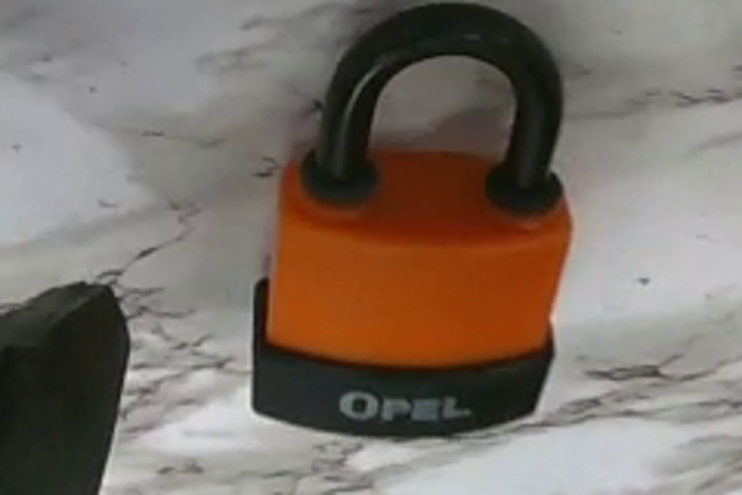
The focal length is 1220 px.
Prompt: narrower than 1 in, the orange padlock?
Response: No

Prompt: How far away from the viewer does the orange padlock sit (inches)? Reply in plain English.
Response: Depth: 6.6 in.

